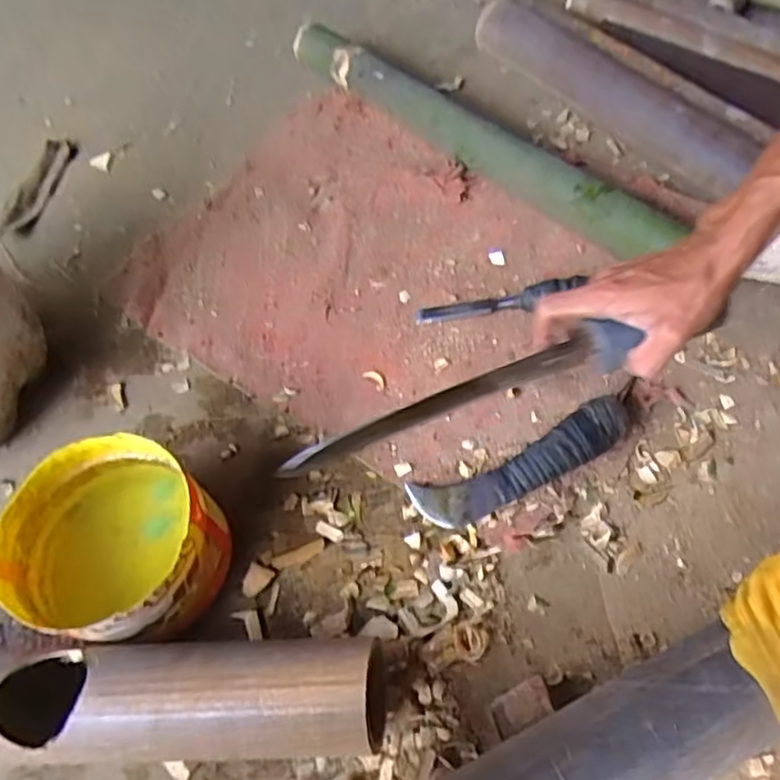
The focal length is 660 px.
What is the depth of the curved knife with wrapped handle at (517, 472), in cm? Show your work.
Edges: (418, 512), (636, 414)
Actual size ≈ 21.8 cm
Size in the image = sqrt((636 - 418)^2 + (512 - 414)^2) = 239 px
Distance from the camera = focal length * actual size / size in the image = 660 * 21.8 / 239 = 60.2 cm
